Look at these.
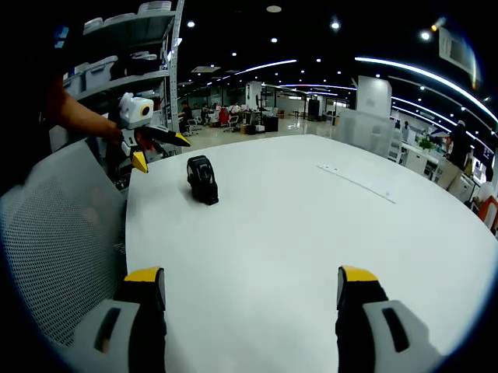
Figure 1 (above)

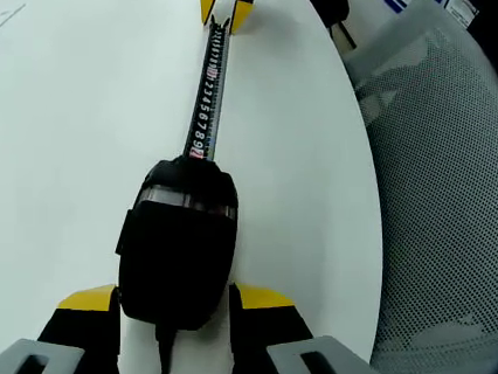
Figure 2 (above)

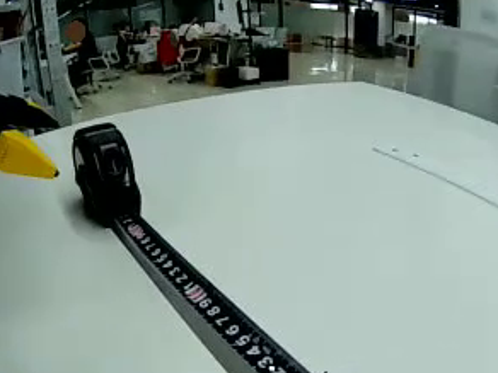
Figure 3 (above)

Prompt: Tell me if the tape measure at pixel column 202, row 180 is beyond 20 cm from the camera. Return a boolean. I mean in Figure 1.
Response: True

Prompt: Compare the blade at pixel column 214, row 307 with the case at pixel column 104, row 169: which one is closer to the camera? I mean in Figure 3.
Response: blade

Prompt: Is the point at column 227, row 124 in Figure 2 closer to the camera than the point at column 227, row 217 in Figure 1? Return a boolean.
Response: True

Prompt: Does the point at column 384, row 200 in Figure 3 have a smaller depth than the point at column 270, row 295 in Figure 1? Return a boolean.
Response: False

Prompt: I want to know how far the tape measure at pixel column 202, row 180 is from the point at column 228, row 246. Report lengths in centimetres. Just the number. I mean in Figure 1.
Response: 15.3

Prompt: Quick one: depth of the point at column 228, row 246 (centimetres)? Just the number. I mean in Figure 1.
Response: 24.0

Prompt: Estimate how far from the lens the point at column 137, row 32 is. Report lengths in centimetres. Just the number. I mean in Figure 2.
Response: 24.4

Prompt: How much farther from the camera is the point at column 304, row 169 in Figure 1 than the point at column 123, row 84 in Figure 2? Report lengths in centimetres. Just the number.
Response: 29.6

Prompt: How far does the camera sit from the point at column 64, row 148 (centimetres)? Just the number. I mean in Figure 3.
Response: 52.4

